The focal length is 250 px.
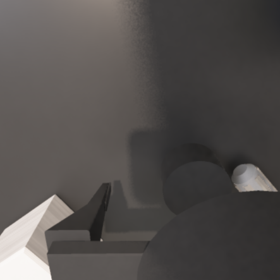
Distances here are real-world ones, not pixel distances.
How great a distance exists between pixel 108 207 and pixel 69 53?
3.49 inches

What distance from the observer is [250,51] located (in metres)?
0.12

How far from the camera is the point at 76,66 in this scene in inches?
4.76

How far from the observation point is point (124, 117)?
0.427 ft

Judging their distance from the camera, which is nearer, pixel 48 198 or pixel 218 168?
pixel 218 168

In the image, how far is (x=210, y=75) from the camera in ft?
0.40

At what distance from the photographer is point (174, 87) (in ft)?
0.41

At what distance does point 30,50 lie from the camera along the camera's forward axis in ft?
0.39

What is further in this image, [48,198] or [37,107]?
[48,198]

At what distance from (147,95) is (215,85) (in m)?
0.03

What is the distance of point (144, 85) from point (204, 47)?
33 millimetres

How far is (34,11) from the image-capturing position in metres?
0.11

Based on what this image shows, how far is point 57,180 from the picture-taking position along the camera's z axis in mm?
144

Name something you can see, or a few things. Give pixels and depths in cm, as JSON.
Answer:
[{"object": "cube", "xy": [25, 270], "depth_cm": 11.2}]

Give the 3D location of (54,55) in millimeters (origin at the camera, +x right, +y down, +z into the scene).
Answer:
(-40, -40, 119)

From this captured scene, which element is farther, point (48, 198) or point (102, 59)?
point (48, 198)

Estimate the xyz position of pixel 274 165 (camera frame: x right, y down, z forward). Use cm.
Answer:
(7.6, 1.5, 13.9)

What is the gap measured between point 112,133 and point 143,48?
0.04 metres
